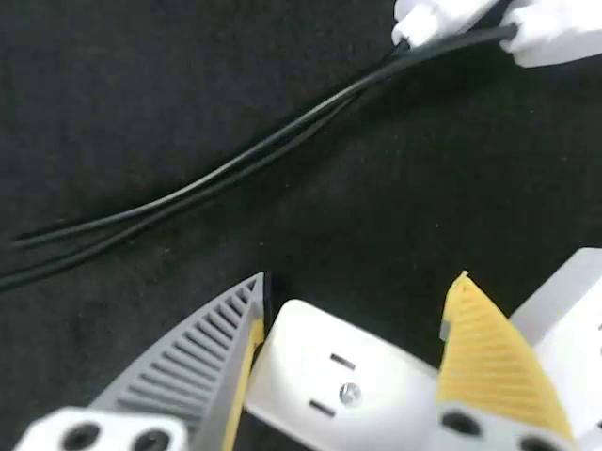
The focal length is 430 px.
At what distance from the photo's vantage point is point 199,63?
0.117 m

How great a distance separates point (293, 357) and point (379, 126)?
0.067 meters

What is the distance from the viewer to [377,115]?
0.121 m

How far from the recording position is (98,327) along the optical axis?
0.120 m

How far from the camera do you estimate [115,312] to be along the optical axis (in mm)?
120

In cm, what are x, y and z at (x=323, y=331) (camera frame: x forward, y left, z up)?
(10.1, -0.8, -2.6)

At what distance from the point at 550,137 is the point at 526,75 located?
19 millimetres

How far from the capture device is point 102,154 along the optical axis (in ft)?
0.382

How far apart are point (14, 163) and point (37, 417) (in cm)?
7.1

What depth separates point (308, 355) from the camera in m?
0.101

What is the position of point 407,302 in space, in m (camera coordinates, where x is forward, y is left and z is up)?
(0.125, -0.034, -0.024)

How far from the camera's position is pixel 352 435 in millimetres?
95

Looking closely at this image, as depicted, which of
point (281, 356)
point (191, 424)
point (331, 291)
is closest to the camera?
point (191, 424)

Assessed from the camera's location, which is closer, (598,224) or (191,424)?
(191,424)

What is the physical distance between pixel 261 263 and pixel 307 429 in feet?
0.146

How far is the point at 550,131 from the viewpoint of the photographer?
0.125m

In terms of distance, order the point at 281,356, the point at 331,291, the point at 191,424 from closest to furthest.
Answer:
the point at 191,424 → the point at 281,356 → the point at 331,291

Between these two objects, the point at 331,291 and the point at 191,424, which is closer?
the point at 191,424

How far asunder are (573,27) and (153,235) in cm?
11.9

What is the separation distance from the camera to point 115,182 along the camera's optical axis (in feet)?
0.384

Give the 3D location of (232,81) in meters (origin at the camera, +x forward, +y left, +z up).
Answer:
(0.117, 0.016, 0.038)

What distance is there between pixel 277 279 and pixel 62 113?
0.073 meters

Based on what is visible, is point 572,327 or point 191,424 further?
point 572,327
